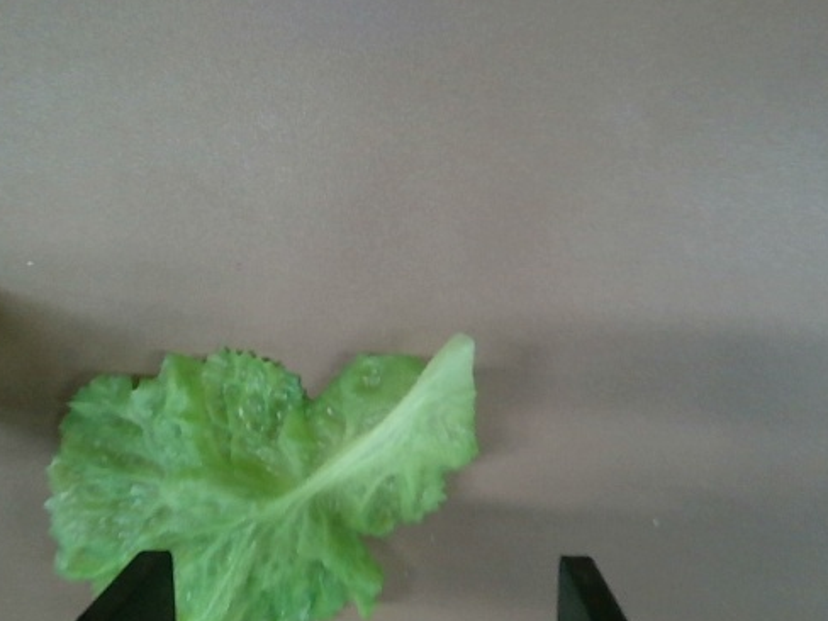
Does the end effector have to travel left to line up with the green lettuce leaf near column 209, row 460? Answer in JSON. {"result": true}
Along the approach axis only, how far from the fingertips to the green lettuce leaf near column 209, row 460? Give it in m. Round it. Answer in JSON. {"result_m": 0.06}
